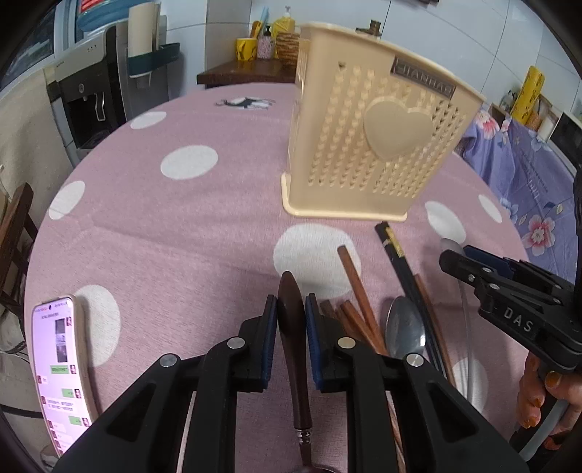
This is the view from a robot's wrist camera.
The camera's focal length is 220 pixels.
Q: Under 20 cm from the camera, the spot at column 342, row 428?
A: yes
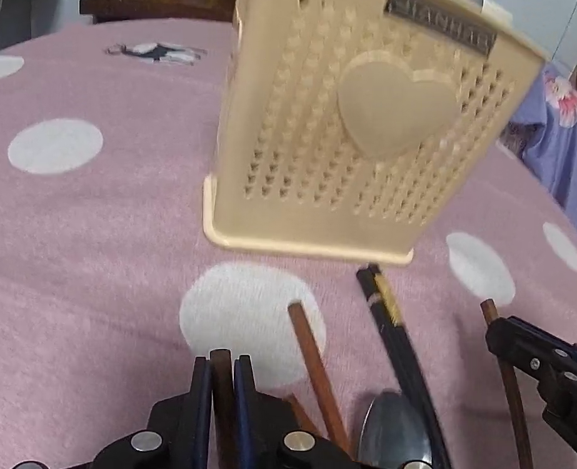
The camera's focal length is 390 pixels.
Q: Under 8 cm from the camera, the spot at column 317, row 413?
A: no
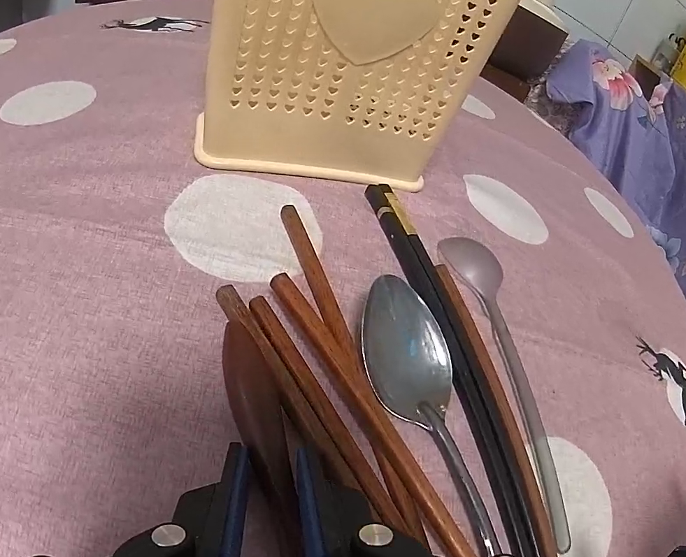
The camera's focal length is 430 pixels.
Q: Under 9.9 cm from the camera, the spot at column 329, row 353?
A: no
